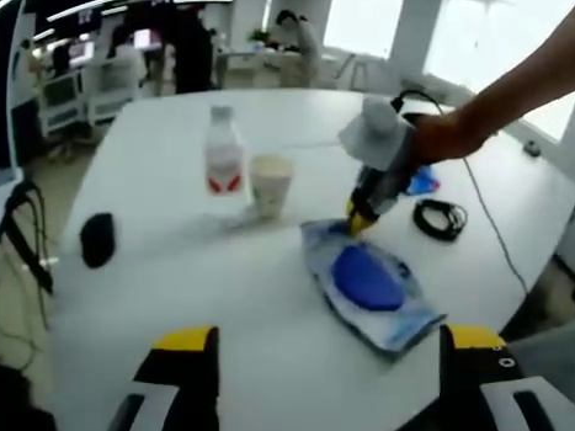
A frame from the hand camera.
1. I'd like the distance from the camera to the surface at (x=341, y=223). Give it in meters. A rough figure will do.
0.38 m.
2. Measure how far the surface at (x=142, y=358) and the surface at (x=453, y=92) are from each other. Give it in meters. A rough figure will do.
3.08 m.
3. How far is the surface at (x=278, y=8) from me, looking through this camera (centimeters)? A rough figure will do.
467 cm.
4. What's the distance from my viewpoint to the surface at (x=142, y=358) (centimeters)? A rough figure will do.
22 cm.
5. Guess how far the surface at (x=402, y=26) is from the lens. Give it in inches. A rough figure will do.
98 in.
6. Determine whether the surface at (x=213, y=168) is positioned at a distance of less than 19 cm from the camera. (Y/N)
N.
